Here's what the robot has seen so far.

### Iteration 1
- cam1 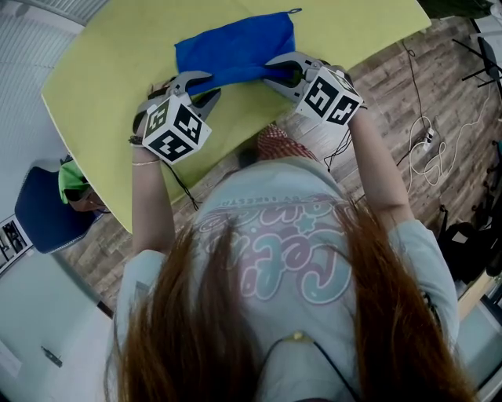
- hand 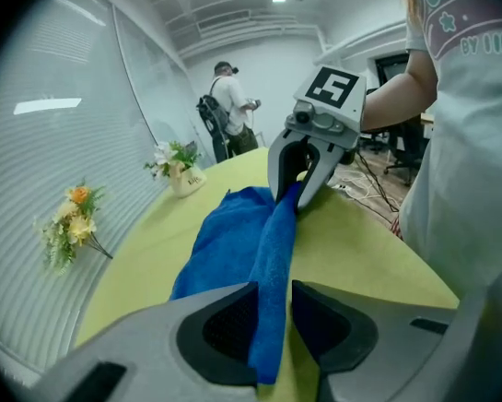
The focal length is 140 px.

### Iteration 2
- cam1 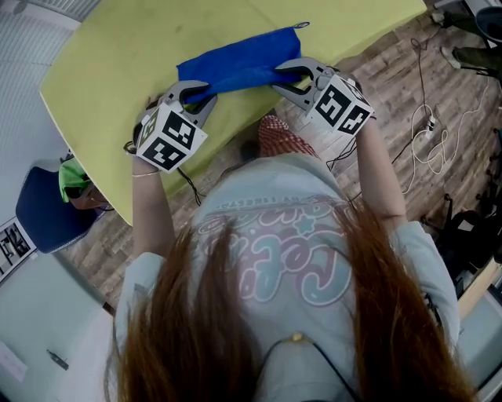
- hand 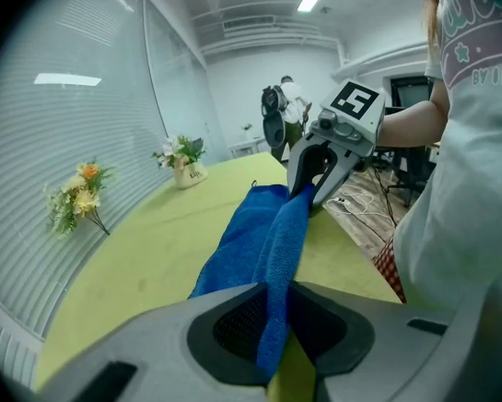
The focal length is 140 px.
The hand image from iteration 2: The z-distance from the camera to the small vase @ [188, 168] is 48.3 centimeters.
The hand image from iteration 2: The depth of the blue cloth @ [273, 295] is 10.0 centimeters.
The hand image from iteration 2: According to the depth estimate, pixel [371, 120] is 12.3 centimeters from the camera.
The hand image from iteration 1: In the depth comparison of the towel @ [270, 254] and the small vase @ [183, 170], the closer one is the towel.
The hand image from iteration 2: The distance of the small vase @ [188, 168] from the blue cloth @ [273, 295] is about 49.1 centimeters.
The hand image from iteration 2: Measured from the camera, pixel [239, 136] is 282.5 centimeters away.
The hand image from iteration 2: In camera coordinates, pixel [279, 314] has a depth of 8.9 centimeters.
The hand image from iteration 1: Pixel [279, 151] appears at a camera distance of 18.7 centimeters.
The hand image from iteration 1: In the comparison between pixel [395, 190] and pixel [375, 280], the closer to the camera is pixel [375, 280].
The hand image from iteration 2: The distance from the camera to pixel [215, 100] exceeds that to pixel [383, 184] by 102.9 centimeters.
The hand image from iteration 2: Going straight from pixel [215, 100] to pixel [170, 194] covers 285.5 centimeters.
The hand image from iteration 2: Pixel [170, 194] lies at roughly 50.3 centimeters from the camera.
